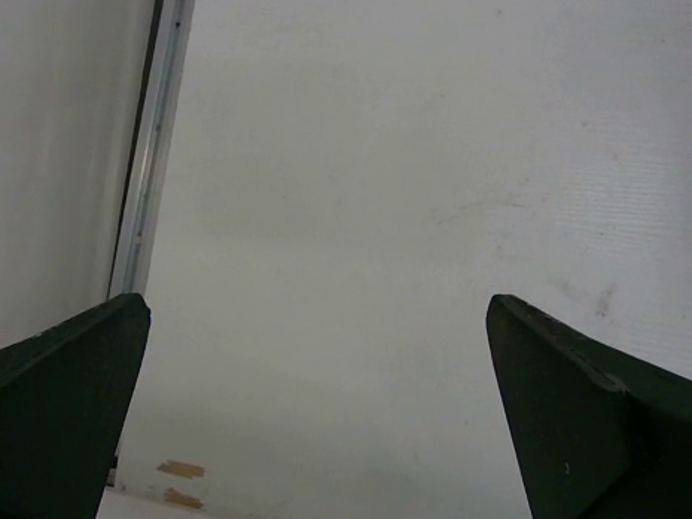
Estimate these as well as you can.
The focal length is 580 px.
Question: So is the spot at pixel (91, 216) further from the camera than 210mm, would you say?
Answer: Yes

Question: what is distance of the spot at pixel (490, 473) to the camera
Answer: 327mm

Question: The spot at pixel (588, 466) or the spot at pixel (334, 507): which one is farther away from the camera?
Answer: The spot at pixel (334, 507)

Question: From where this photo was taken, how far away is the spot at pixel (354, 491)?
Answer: 340mm

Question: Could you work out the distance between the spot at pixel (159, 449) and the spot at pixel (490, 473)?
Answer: 201mm

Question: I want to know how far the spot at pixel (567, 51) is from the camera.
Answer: 339mm

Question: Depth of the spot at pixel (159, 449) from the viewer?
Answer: 365mm

